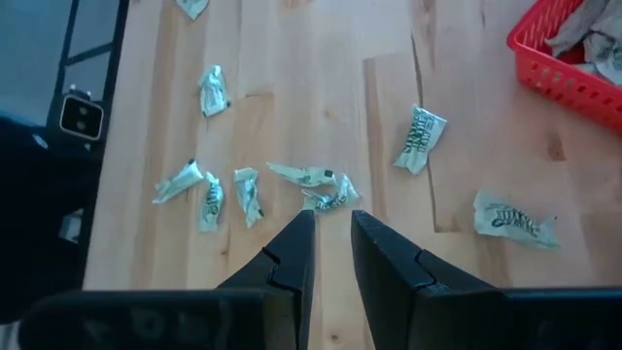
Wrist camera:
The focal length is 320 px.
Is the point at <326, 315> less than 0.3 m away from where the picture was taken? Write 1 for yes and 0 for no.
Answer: 1
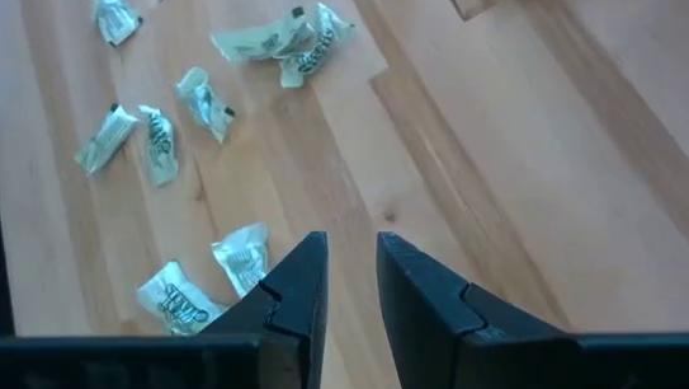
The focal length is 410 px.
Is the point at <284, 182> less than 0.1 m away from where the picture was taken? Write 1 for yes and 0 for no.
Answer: 0
